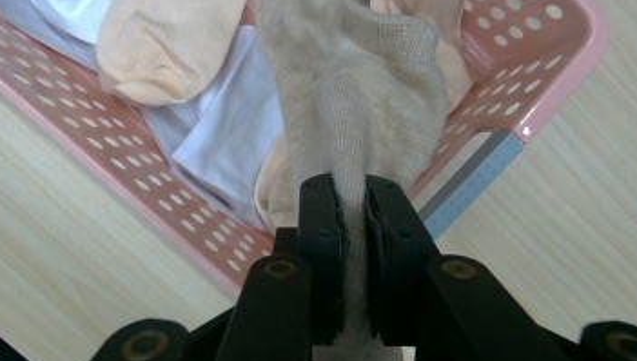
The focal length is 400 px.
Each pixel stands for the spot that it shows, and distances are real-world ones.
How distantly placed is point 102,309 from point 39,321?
1.79 inches

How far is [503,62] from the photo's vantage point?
0.818 feet

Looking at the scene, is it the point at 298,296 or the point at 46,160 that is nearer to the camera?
the point at 298,296

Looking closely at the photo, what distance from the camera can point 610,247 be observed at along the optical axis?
0.282 metres

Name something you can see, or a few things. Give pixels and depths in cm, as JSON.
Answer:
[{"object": "beige sock", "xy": [354, 82], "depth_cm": 13.3}, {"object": "white sock", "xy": [224, 133], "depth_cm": 22.8}, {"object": "peach sock", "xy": [169, 28], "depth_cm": 22.6}]

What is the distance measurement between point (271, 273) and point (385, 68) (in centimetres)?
9.2

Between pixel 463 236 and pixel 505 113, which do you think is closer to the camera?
pixel 505 113

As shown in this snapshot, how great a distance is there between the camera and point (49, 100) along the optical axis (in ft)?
0.627

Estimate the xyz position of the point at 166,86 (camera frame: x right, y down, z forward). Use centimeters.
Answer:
(-9.0, -5.6, 23.1)

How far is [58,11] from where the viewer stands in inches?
9.26

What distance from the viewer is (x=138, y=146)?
0.229m

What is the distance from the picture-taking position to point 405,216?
8.6 cm

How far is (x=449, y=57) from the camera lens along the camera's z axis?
24.7 centimetres

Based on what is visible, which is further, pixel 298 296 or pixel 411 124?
pixel 411 124

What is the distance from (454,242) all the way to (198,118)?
189mm

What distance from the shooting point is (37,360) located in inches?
10.71

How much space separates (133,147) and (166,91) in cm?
3.8

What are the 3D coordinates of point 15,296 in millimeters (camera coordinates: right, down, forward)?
(-210, 80, 267)
